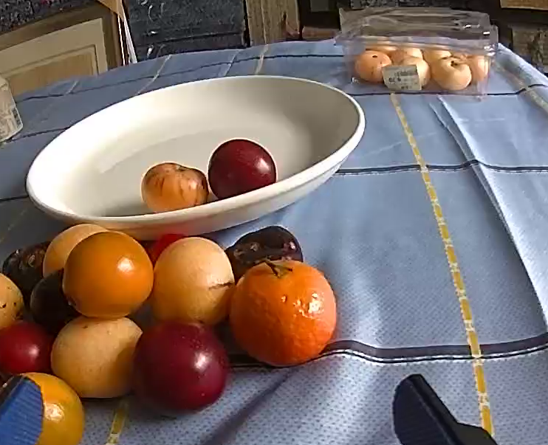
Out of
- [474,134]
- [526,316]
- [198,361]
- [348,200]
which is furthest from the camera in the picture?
[474,134]

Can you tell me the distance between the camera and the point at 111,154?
0.385m

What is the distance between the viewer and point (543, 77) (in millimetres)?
463

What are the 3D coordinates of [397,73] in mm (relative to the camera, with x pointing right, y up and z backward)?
(131, 156, -446)

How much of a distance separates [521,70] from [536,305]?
0.392m

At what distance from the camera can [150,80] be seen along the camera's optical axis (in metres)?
0.613

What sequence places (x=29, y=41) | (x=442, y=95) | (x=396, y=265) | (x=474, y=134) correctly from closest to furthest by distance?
(x=396, y=265) < (x=474, y=134) < (x=442, y=95) < (x=29, y=41)

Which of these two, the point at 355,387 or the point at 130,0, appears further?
the point at 130,0

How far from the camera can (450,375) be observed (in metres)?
0.177

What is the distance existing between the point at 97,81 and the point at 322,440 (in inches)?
26.11

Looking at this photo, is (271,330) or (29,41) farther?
(29,41)

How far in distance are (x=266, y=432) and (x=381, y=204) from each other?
0.563 feet

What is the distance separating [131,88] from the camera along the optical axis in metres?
0.592

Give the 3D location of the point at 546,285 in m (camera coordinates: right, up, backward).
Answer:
(0.147, -0.030, -0.210)

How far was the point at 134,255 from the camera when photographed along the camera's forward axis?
0.183 meters

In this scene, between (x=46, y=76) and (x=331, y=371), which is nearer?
(x=331, y=371)

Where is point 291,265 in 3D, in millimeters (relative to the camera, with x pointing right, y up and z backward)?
(7, -18, -192)

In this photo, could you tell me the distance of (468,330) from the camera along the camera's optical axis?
0.640 feet

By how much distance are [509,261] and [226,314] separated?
6.20 inches

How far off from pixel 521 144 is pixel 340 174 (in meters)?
0.165

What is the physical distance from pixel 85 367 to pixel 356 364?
116mm

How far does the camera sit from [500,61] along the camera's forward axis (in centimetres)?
51.4

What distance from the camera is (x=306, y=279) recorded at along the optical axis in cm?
18.7
